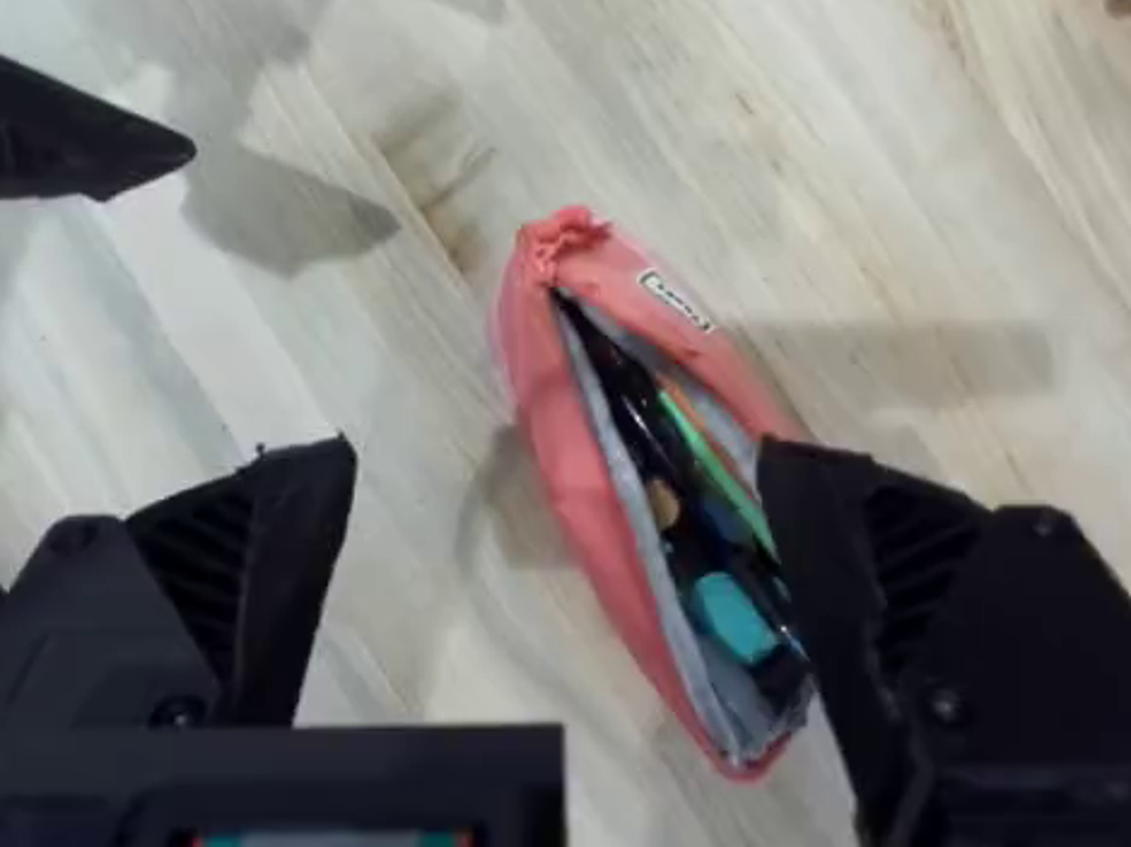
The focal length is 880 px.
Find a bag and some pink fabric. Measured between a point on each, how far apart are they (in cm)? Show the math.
Bag: pixel (649, 413), depth ≈ 35.2 cm
Pink fabric: pixel (575, 256), depth ≈ 31.7 cm
Offset in the image plane ≈ 6.5 cm
Depth offset = 35.2 − 31.7 = 3.5 cm
Total distance = √(offset in the image plane² + depth offset²) = √(6.5² + 3.5²) = 7.4 cm
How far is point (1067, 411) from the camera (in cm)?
37.0
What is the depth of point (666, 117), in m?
0.388
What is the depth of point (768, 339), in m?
0.387
